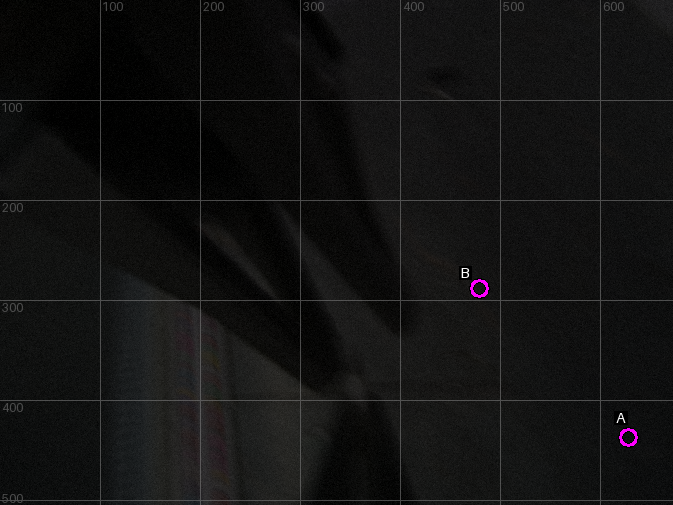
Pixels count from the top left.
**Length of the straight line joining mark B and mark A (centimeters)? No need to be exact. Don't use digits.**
seventeen centimetres

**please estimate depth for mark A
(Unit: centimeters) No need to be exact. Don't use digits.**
twenty-eight centimetres

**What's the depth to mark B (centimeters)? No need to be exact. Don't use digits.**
thirty-five centimetres

